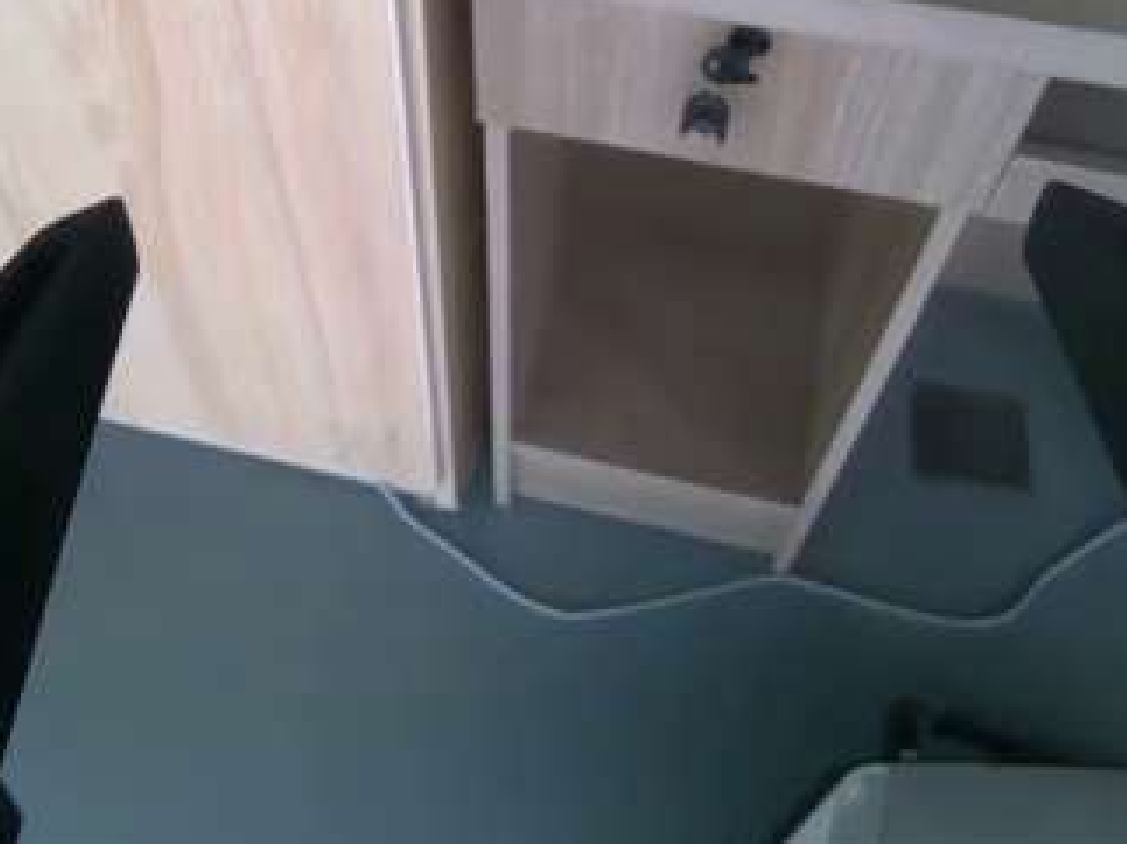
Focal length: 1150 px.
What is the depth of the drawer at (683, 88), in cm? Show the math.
Actual span ≈ 29.3 cm
Opposite edges: (477, 55), (1013, 143)
Span in the image = √((1013 − 477)² + (143 − 55)²) = 543 px
Depth = focal length × actual span ÷ span in the image = 1150 × 29.3 ÷ 543 = 62.1 cm
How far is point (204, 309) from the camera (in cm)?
90.2
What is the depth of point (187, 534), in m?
1.145
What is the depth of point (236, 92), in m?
0.697
